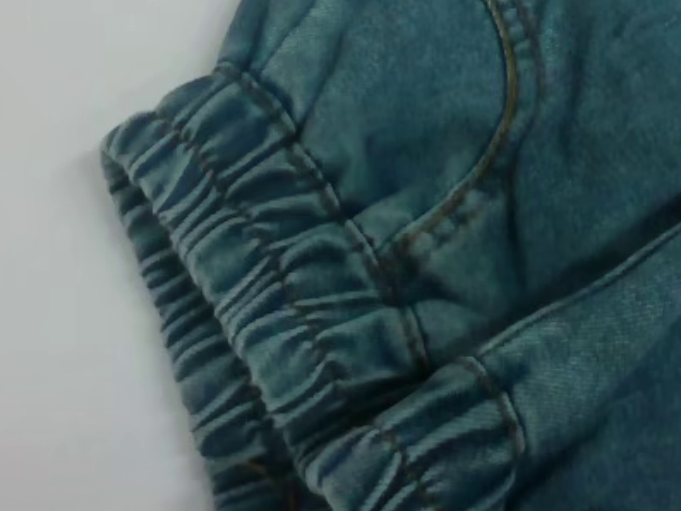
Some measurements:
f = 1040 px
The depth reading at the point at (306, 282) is 25.0 centimetres.
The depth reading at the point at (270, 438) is 24.6 centimetres.
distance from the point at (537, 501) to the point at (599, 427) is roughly 2.2 centimetres
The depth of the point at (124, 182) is 26.6 centimetres.
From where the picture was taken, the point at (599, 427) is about 24.1 centimetres away.
